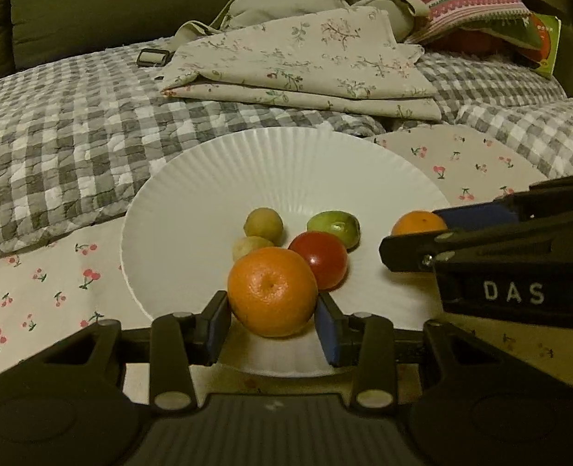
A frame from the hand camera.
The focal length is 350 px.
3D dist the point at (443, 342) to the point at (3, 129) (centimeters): 39.1
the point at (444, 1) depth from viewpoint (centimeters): 41.2
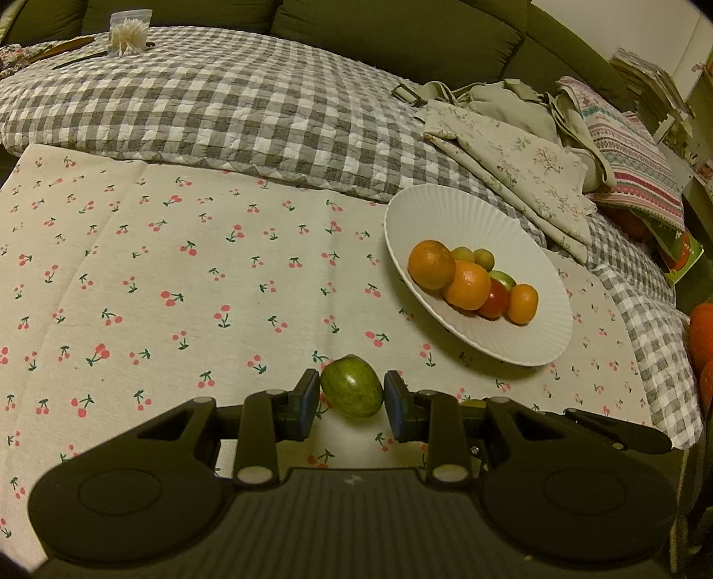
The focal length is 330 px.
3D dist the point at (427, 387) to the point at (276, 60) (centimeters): 52.9
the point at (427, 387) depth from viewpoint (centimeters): 23.3
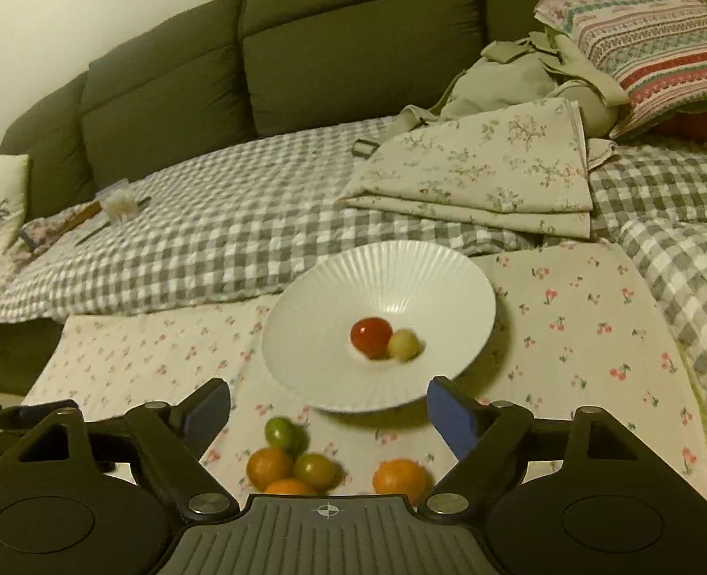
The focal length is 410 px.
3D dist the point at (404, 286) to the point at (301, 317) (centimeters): 10.9
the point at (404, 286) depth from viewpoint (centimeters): 41.5
